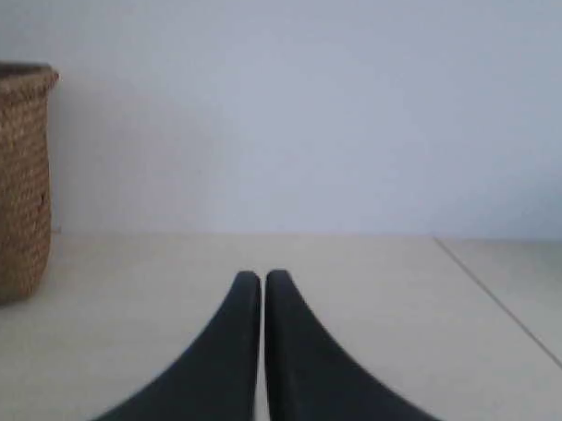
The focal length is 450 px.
how far is the basket located at (10, 181) off the gripper centerline, left or right? Measure in m. Use a full sentence. Answer: The TCP must translate sideways to align with the basket located at (10, 181), by 0.260 m left.
From this vantage point, how far off is the basket located at (10, 181)? Measure in m. Use a full sentence. Answer: The depth of the basket located at (10, 181) is 0.472 m.
